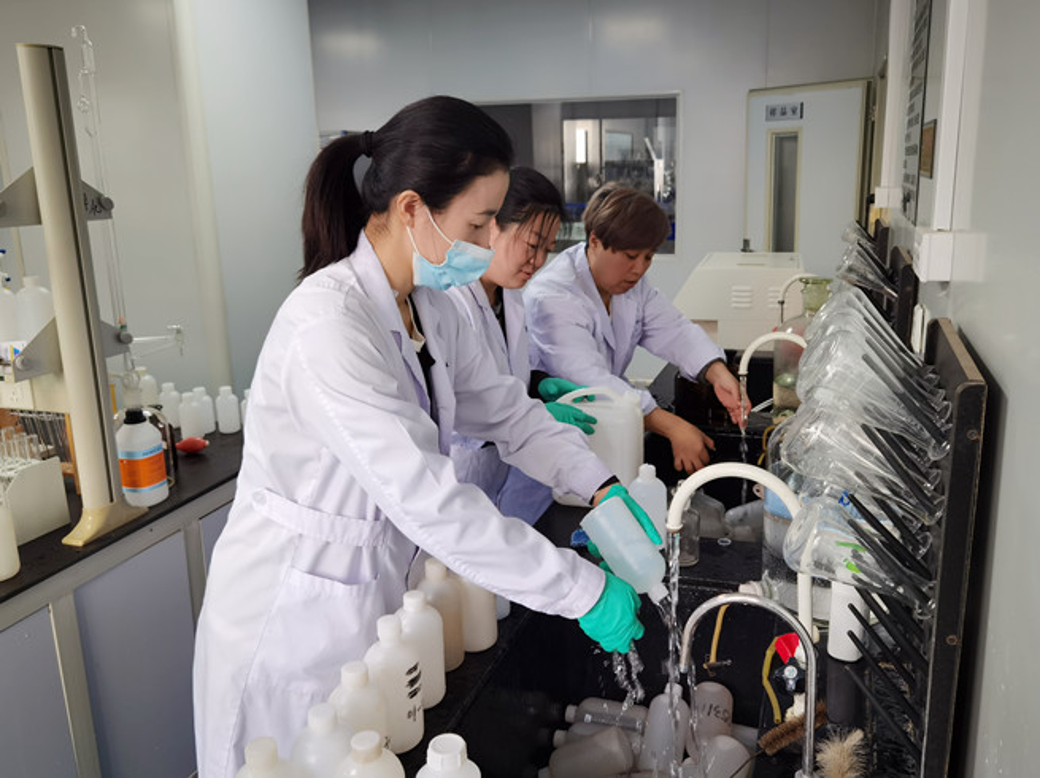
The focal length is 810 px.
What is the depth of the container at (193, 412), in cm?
241.1
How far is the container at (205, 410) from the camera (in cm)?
246.6
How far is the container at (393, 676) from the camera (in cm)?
103.4
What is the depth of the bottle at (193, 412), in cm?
241.1
